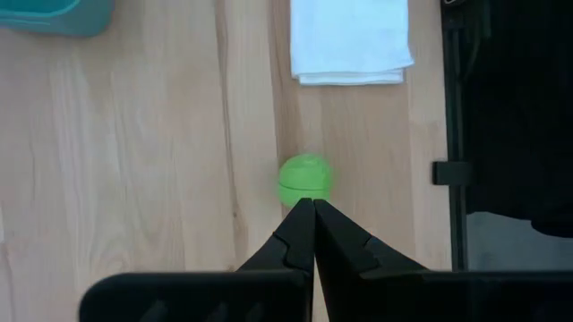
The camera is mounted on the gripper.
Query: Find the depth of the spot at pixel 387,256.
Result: Close to 6.4 cm.
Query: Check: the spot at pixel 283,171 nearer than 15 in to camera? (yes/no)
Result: yes
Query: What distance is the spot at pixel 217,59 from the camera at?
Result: The spot at pixel 217,59 sits about 26.0 cm away.
